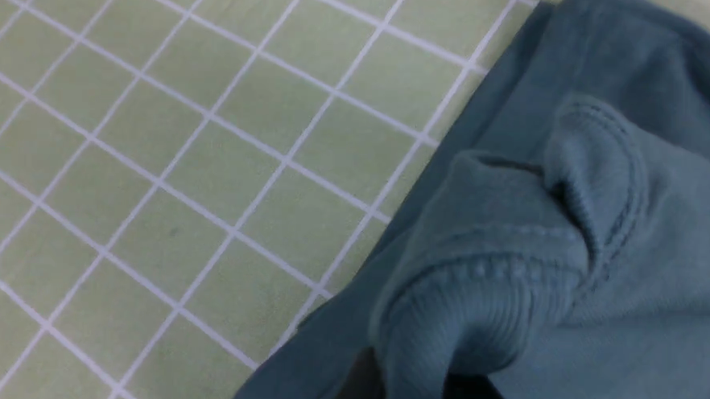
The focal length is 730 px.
Input: What's the range from the camera to the surface at (219, 220), in mm? Just the number.
Output: 324
Input: What's the range from the camera to the surface at (307, 131), in mm? Just the number.
Output: 327
Input: What's the range from the camera to the surface at (202, 174), in mm? Just the number.
Output: 337
Input: What's the range from the camera to the surface at (702, 15), in mm? Just the number.
Output: 281
Input: What's the range from the camera to the surface at (15, 269), in mm? Just the number.
Output: 352
Input: What's the range from the camera to the surface at (433, 377), in mm? Just the number.
Output: 88
Input: What's the camera's distance to the surface at (299, 182), in mm? Just the number.
Output: 318
